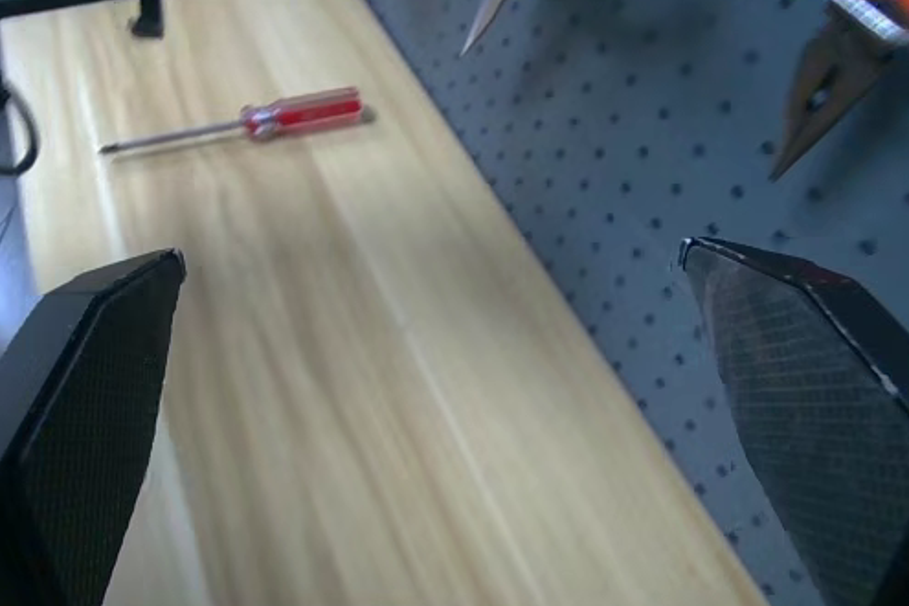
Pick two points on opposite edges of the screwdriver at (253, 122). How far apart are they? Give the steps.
Physical size ~ 18.0 cm
Edges: (99, 150), (363, 103)
Apparent size = sqrt((363 - 99)**2 + (150 - 103)**2) = 268 px
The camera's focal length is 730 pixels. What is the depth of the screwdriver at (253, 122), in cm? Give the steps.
Depth = focal length * physical size / apparent size = 730 * 18.0 / 268 = 49.0 cm
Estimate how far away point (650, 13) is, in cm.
30.4
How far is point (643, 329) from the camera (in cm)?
37.2
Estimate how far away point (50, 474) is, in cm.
6.5
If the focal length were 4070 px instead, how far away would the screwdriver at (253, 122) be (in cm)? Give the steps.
Depth = focal length * physical size / apparent size = 4070 * 18.0 / 268 = 273.4 cm
